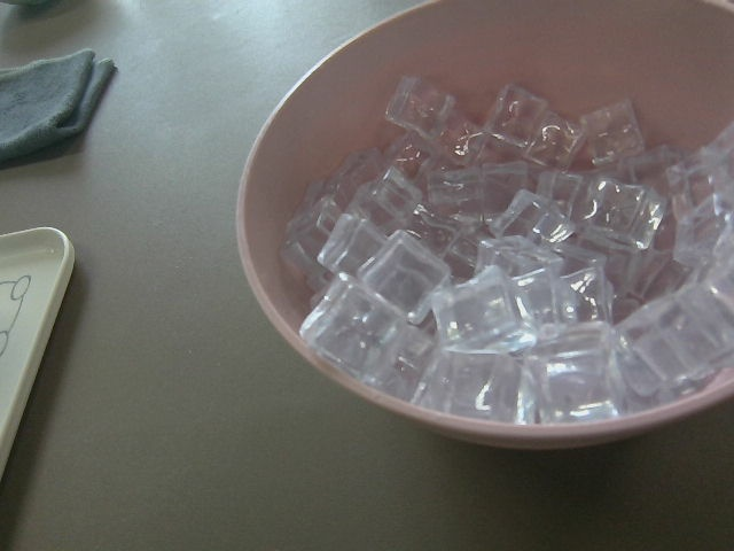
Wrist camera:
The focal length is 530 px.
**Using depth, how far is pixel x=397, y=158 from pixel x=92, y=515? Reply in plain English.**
The segment joining pixel x=397, y=158 and pixel x=92, y=515 has a length of 0.217 metres.

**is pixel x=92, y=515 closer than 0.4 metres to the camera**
yes

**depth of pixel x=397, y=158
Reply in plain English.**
In camera coordinates, pixel x=397, y=158 has a depth of 0.248 metres.

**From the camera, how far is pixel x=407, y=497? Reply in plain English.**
The depth of pixel x=407, y=497 is 0.219 metres.

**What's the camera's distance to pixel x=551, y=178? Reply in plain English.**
The camera is separated from pixel x=551, y=178 by 0.237 metres.

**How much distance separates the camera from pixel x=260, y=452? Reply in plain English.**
Pixel x=260, y=452 has a depth from the camera of 0.243 metres.

